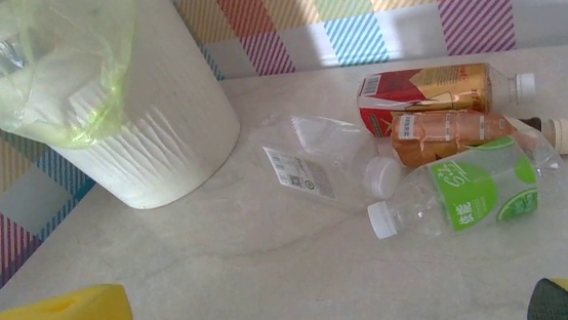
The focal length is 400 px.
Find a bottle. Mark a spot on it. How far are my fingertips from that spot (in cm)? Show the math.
Where the fingertips would meet: pixel (329, 303), depth: about 9.3 cm
Bottle: pixel (490, 183), depth: about 32.1 cm
Forward = object depth - fingertip depth = 32.1 - 9.3 = 22.8 cm
Right of the fingertips: about 13.2 cm
Down from the fingertips: about -1.0 cm
Distance = sqrt(forward^2 + right^2 + down^2) = sqrt(22.8^2 + 13.2^2 + (-1.0)^2) = 26.4 cm
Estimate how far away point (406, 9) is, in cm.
54.1
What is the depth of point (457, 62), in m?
0.53
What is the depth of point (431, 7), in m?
0.53
